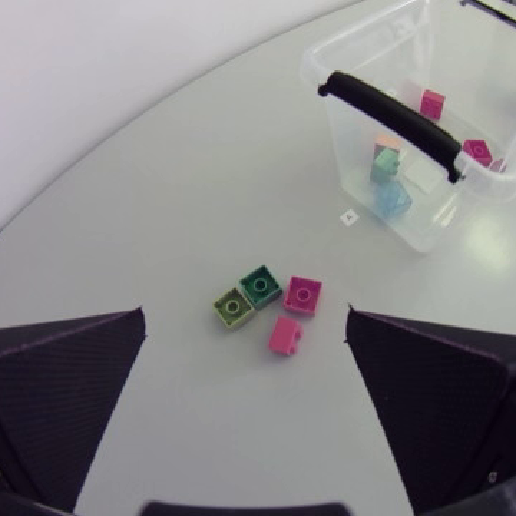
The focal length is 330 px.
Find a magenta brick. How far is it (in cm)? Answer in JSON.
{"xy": [288, 330], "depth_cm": 28.4}
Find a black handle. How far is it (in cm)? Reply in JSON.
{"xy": [346, 86], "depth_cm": 20.0}
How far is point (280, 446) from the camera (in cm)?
26.3
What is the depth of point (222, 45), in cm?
52.6
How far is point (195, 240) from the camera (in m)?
0.39
